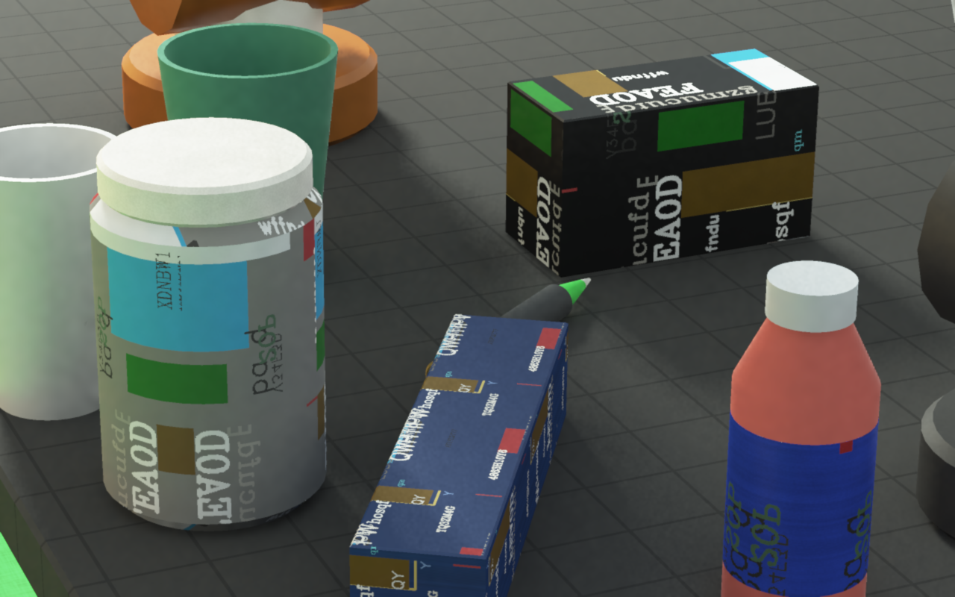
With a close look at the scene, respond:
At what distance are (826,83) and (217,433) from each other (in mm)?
598

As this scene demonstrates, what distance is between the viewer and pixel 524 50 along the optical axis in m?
1.502

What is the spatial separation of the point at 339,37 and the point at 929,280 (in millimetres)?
515

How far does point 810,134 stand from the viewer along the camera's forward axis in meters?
1.223

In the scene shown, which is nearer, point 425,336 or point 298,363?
point 298,363

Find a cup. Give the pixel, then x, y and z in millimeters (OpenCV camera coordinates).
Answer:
(48, 270), at (-165, -11, 1026)

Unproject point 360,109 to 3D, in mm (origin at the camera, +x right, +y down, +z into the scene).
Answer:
(-59, -96, 1360)

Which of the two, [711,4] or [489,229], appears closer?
[489,229]

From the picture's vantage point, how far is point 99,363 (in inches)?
38.19

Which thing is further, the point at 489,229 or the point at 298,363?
the point at 489,229

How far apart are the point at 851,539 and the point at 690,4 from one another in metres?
0.732

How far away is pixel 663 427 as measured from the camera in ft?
3.463

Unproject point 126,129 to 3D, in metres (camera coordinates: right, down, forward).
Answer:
(-0.180, -0.087, 1.374)

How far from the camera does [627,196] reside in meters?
1.194

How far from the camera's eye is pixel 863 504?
0.898 metres

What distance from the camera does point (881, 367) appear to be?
111.0cm

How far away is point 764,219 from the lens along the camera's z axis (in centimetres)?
122.9

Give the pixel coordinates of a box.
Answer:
(659, 160)

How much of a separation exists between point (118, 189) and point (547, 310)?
0.846 ft
